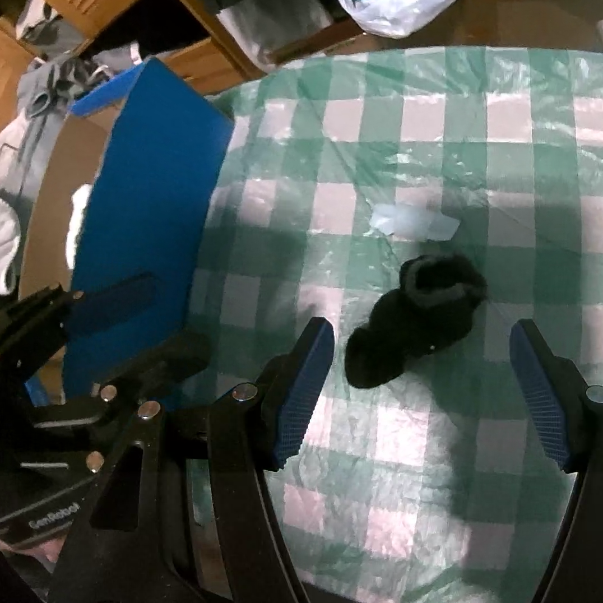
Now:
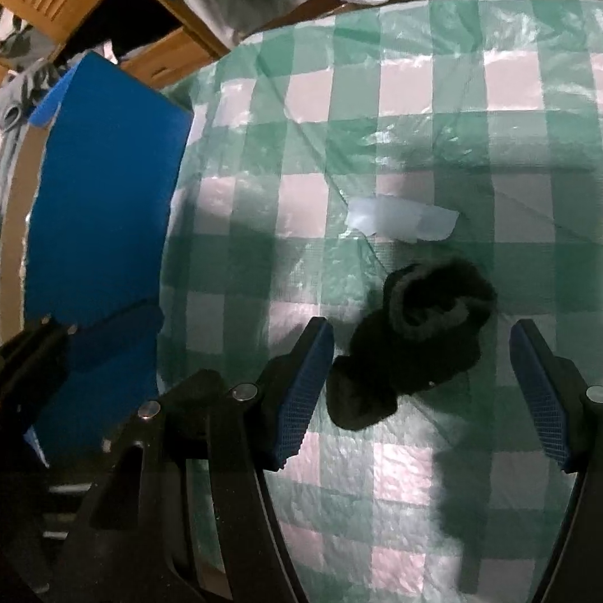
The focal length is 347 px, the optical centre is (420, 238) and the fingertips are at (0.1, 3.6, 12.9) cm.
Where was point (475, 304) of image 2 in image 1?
[470, 289]
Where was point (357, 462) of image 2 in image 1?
[364, 424]
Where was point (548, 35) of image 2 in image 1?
[540, 81]
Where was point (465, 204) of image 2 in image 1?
[466, 214]
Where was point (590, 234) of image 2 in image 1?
[564, 243]
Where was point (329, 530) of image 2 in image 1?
[332, 491]
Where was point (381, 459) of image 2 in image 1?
[384, 421]
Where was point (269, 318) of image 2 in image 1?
[299, 299]
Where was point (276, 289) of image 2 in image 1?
[307, 275]
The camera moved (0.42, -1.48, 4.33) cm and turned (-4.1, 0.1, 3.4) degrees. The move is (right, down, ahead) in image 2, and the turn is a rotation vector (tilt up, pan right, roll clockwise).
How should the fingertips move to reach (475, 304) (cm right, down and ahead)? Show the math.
Match in image 1: (470, 289)
Lens distortion: small
Without the rotation = (470, 289) rotated by (4.1, -0.1, -3.4) degrees = (471, 261)
Disparity in y = 261 - 304 = -43 px
Pixels from centre = 261 - 238 = 23 px
Depth = (focal length · move down - pixels from centre · move ahead) / disparity = (347 · (-1.48) - 23 · 4.33) / (-43) = (-513.56 - 99.59) / (-43) = -613.15 / (-43) = 14.3 cm
Right of the camera = (x - centre x) · depth / focal length = (475 - 420) · 14.3 / 347 = 2.3 cm
Down from the camera = (y - centre y) · depth / focal length = (304 - 238) · 14.3 / 347 = 2.7 cm
Offset = (right, down, depth) - fingertips = (2.3, 2.7, 14.3) - (0.1, 3.6, 12.9) = (2.2, -0.9, 1.4) cm
Would the fingertips close on that exact spot? no
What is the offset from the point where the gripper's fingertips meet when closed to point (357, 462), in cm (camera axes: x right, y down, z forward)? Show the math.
Match in image 1: (364, 424)
Lens distortion: too large to triangulate
Estimated depth ≈ 14.9 cm
Right of the camera ≈ -3.2 cm
Down from the camera ≈ 11.5 cm
Offset = (right, down, depth) - fingertips = (-3.2, 11.5, 14.9) - (0.1, 3.6, 12.9) = (-3.3, 7.9, 2.0) cm
Would the fingertips close on that exact spot? no
